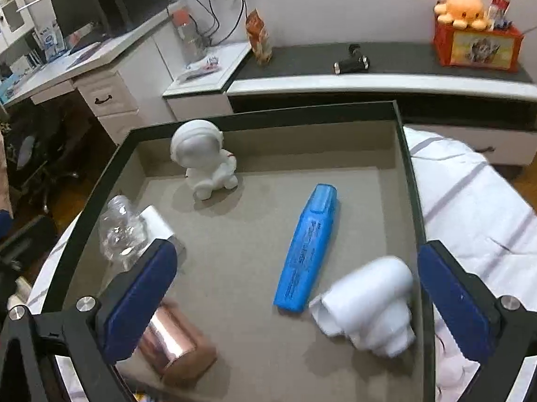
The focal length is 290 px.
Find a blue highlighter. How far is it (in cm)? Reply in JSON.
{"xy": [308, 247], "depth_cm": 19.8}
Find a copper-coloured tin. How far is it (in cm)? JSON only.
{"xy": [174, 343], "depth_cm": 13.6}
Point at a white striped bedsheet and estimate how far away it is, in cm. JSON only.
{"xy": [479, 215], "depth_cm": 19.8}
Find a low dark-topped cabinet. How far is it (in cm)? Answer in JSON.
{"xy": [394, 65], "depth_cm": 96.0}
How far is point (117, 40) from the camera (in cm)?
89.3
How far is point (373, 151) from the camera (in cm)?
25.7
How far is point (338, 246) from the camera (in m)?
0.212
